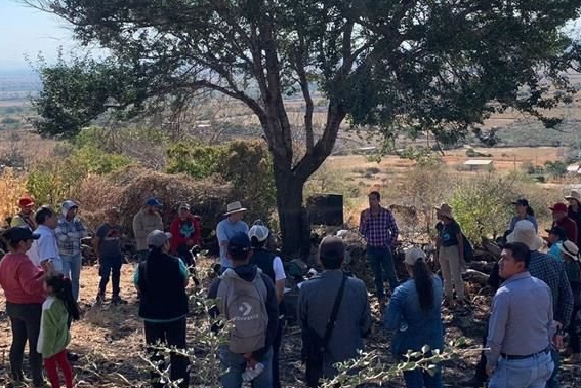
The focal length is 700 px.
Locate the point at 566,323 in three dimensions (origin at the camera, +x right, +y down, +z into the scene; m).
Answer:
(2.45, 1.16, 6.06)

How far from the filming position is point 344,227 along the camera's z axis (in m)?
15.6

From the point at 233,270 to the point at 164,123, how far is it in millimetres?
8837

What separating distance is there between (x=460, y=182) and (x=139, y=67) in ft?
33.3

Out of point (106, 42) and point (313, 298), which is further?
point (106, 42)

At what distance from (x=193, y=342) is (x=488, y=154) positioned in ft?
181

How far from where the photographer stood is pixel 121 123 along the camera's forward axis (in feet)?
42.5

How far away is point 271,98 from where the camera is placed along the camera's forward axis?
1272 cm

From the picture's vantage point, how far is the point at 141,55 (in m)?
12.0

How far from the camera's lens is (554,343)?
18.2 feet

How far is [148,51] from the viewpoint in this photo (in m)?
12.0

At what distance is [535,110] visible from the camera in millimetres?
11054

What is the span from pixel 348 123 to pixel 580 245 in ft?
13.3

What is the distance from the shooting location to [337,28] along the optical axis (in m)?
10.6

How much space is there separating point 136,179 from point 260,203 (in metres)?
2.81

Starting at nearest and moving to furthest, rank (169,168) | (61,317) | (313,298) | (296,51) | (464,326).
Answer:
(313,298)
(61,317)
(464,326)
(296,51)
(169,168)

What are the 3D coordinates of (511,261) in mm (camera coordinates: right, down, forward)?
(1614, 493, 4989)

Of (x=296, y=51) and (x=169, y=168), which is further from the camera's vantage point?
(x=169, y=168)

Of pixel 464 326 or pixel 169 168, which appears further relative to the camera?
pixel 169 168

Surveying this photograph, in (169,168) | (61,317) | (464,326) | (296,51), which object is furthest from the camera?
(169,168)

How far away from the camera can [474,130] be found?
10.9m

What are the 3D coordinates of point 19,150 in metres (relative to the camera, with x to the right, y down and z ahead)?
(-9.97, -1.65, 27.14)

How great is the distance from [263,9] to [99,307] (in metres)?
5.02
